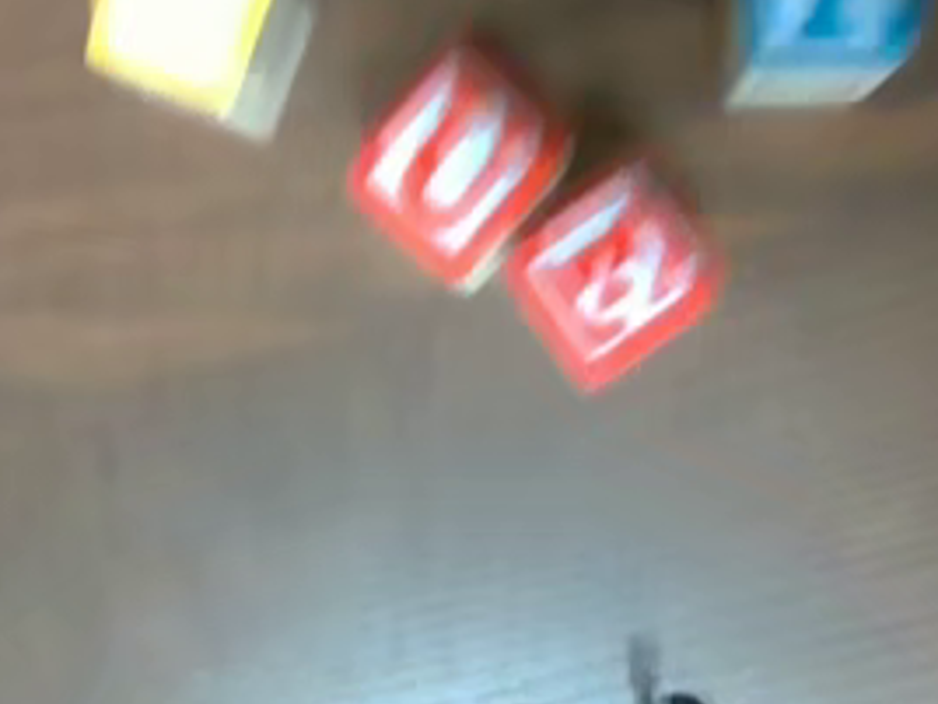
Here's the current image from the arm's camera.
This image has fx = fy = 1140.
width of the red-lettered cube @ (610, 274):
3.5 cm
